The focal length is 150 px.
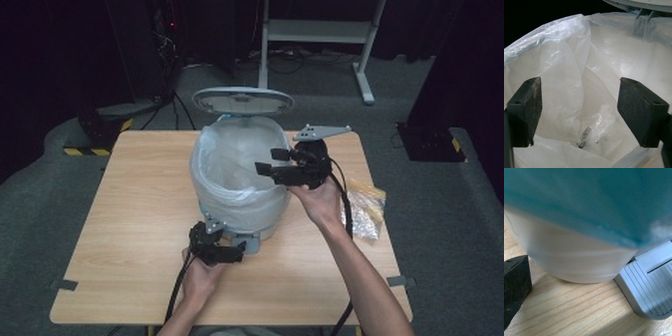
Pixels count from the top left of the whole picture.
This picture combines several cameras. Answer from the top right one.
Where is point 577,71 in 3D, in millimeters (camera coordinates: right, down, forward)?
(-17, -20, 248)

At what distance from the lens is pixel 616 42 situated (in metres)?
0.22

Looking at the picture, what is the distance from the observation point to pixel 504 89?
0.18 metres

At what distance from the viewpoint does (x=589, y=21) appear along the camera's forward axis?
0.22 m

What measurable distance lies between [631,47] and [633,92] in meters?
0.13

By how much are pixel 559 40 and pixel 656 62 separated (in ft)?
0.41

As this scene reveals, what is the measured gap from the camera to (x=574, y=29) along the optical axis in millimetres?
212

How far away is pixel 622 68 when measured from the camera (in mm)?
234

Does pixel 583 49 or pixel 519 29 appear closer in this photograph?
pixel 583 49

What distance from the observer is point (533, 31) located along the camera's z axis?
0.20 m

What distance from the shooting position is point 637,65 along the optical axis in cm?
21.4

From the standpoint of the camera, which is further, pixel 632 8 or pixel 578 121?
pixel 578 121

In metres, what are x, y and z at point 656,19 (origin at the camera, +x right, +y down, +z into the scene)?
(0.074, -0.070, 0.176)

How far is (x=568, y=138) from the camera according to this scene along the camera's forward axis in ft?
0.92

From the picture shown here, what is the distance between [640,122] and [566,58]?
6.36 inches

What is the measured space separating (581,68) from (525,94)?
0.578 ft

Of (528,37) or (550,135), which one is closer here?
(528,37)
